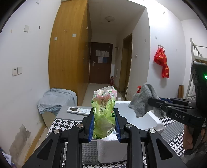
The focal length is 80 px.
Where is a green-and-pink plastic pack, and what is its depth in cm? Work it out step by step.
Pixel: (104, 113)
Endpoints: (93, 112), (114, 112)
Apparent size = 114 - 93 = 21 px
Physical size ≈ 2.9 cm
Distance from the camera = focal length · physical size / apparent size = 80 · 2.9 / 21 = 11.0 cm
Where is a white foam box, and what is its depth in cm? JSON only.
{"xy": [148, 124], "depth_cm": 20.9}
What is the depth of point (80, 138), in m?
0.07
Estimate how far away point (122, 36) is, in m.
2.55
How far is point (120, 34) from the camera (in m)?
2.69
